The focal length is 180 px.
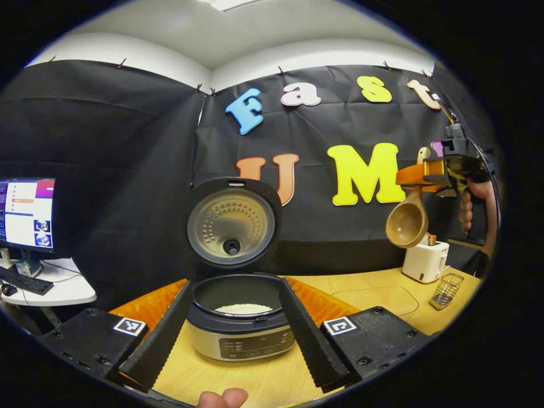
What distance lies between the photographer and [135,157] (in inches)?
26.43

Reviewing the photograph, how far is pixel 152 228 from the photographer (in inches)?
29.21

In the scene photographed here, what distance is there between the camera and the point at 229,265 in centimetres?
38.7

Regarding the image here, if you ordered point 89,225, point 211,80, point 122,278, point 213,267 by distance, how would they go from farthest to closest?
point 211,80, point 122,278, point 89,225, point 213,267

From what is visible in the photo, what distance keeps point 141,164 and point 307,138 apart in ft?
2.730

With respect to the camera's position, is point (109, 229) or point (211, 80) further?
point (211, 80)

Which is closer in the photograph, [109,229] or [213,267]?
[213,267]

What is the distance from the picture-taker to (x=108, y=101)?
0.451 metres

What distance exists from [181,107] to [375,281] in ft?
4.762

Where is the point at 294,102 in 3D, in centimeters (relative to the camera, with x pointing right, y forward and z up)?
(14.4, 81.4, 60.5)

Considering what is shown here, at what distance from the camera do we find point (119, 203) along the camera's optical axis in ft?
2.027

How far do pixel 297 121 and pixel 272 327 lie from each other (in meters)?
0.909

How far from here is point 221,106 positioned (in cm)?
99.6

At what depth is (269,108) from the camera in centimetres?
87.0

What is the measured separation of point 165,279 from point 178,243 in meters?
0.244

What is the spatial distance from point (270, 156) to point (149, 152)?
630 mm

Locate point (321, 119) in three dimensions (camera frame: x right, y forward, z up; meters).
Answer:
(0.252, 0.756, 0.455)

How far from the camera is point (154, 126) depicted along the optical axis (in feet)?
2.440

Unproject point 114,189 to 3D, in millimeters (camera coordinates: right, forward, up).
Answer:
(-720, 595, 81)

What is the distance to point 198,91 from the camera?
97.5 centimetres

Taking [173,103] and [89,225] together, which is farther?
[173,103]

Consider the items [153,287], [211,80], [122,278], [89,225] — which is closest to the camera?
[89,225]

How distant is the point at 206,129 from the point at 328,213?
89.1 cm
